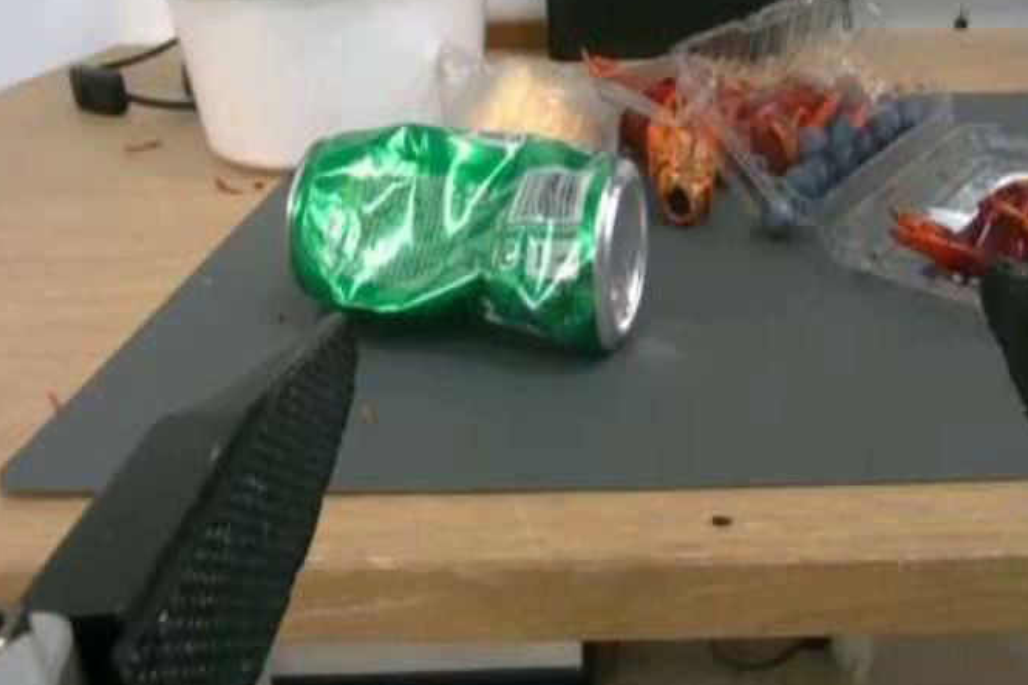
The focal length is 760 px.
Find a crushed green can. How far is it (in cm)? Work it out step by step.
Location: (470, 231)
Edge pixels: (288, 198), (646, 259)
Span in the image = √((646 - 288)² + (259 - 198)²) = 363 px
Real span ≈ 14.6 cm
Distance from the camera = focal length · real span / span in the image = 760 · 14.6 / 363 = 30.6 cm
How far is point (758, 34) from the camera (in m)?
0.43
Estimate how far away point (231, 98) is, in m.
0.46
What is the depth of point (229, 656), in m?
0.08
